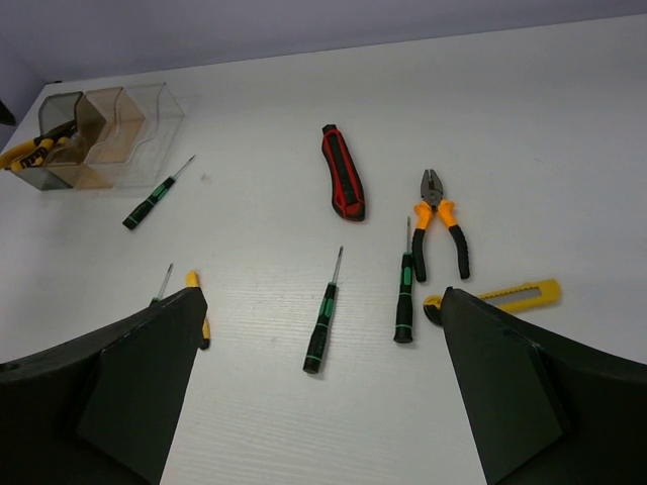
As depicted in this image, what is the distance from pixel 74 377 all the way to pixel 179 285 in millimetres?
439

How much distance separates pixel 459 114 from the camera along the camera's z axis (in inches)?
20.13

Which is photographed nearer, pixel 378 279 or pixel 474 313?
pixel 474 313

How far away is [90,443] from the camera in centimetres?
7.9

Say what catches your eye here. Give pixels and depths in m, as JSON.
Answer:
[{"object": "green-black screwdriver", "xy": [324, 328], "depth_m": 0.408}, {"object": "yellow utility knife", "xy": [512, 296], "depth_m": 0.380}, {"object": "red utility knife", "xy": [345, 174], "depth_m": 0.487}]

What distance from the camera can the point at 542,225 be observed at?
412mm

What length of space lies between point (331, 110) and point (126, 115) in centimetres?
35.3

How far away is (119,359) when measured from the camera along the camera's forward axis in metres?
0.090

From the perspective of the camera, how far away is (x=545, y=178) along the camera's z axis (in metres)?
0.437

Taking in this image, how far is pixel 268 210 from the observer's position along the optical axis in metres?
0.515

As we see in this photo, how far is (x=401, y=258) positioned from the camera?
434 millimetres

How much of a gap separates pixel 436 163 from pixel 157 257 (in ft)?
1.239

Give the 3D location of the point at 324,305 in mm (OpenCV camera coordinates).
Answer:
(4, 68, 421)

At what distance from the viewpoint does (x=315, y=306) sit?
43.3 centimetres

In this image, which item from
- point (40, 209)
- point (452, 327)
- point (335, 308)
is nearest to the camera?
point (452, 327)

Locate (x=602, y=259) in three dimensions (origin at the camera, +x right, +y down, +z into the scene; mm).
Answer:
(272, 17, 380)

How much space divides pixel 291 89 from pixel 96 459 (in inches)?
23.93

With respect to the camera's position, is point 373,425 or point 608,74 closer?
point 373,425
